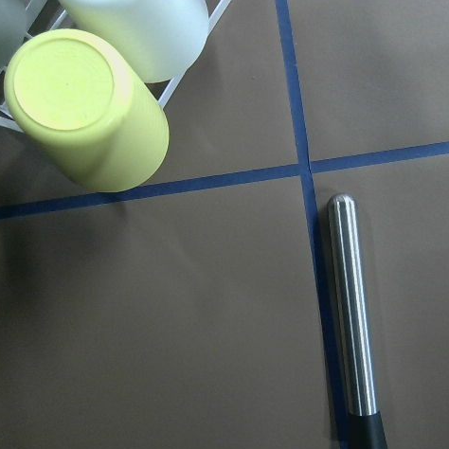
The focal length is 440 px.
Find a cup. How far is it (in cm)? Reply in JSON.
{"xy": [76, 96], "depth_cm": 20.2}
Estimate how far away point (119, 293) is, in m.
0.359
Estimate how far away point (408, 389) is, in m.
0.362
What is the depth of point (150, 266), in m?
0.359
